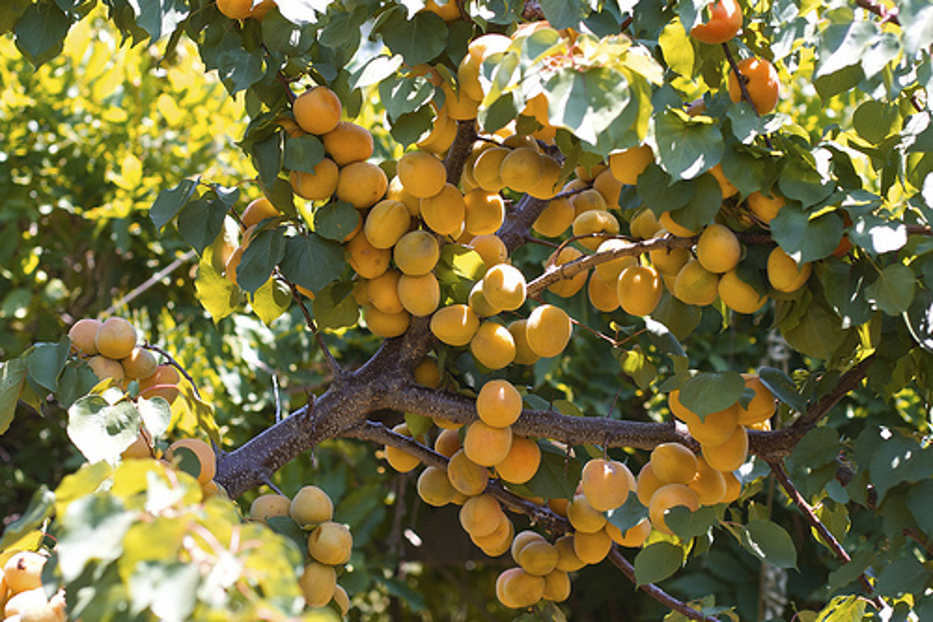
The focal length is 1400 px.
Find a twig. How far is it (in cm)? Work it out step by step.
Location: (818, 523)
Edge pixels: (769, 460), (883, 607)
Size in pixels = sqrt((883 - 769)^2 + (607 - 460)^2) = 186 px
Actual size: about 17.5 cm
Distance from the camera = focal length * actual size / size in pixels = 1400 * 17.5 / 186 = 131.7 cm
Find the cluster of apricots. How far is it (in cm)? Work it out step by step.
Location: (318, 542)
Edge pixels: (293, 497), (346, 613)
Size in pixels = sqrt((346 - 293)^2 + (613 - 497)^2) = 128 px
Actual size: about 10.9 cm
Distance from the camera = focal length * actual size / size in pixels = 1400 * 10.9 / 128 = 119.2 cm
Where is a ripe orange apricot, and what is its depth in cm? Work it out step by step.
Location: (756, 84)
Edge pixels: (741, 60), (773, 109)
Size in pixels = sqrt((773 - 741)^2 + (109 - 60)^2) = 59 px
Actual size: about 4.9 cm
Distance from the camera = focal length * actual size / size in pixels = 1400 * 4.9 / 59 = 116.3 cm
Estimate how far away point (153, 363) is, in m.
1.308
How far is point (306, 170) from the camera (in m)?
1.233
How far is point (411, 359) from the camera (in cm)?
136.1
